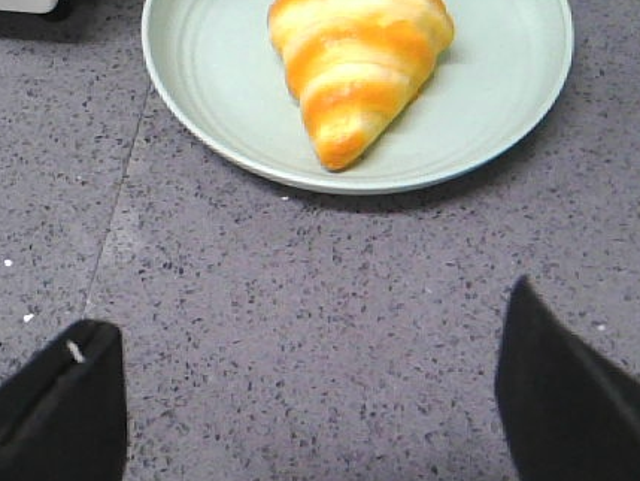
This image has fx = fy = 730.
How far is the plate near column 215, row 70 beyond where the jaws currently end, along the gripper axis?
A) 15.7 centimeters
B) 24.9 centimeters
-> B)
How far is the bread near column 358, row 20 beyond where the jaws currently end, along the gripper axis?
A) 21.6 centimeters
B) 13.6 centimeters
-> A)
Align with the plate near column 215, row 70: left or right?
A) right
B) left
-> B)
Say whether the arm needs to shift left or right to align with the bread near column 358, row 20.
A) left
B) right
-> B)
